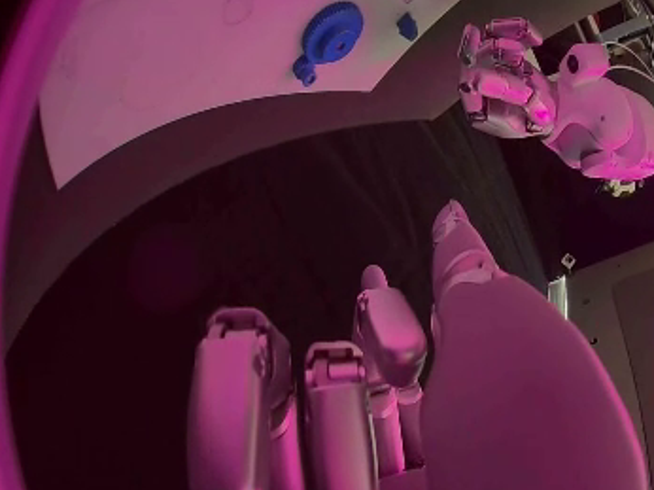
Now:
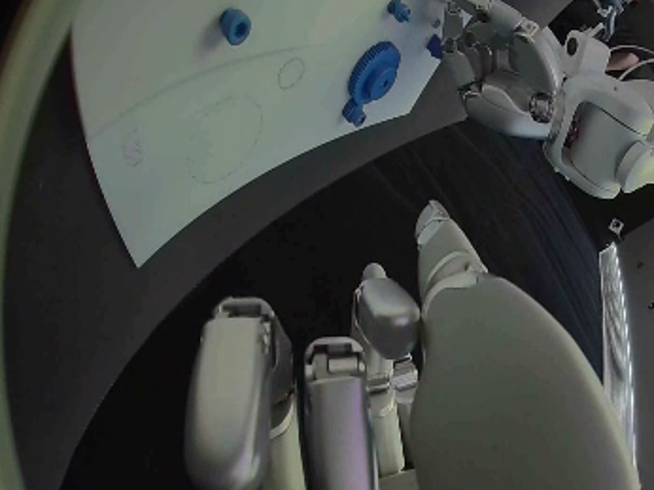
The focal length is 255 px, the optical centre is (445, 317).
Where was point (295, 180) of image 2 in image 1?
[235, 131]
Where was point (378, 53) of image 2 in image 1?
[339, 12]
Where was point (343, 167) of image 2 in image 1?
[290, 131]
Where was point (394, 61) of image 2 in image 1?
[354, 25]
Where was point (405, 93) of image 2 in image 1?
[366, 67]
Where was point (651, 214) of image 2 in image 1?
[603, 256]
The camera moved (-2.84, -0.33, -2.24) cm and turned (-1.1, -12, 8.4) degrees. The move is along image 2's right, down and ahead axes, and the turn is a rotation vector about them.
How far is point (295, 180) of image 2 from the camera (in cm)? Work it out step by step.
Same point in image 1: (235, 131)
Lens distortion: too large to triangulate
Estimated depth ~ 27.1 cm
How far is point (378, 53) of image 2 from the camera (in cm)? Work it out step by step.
Same point in image 1: (339, 12)
Lens distortion: too large to triangulate
Estimated depth ~ 18.6 cm
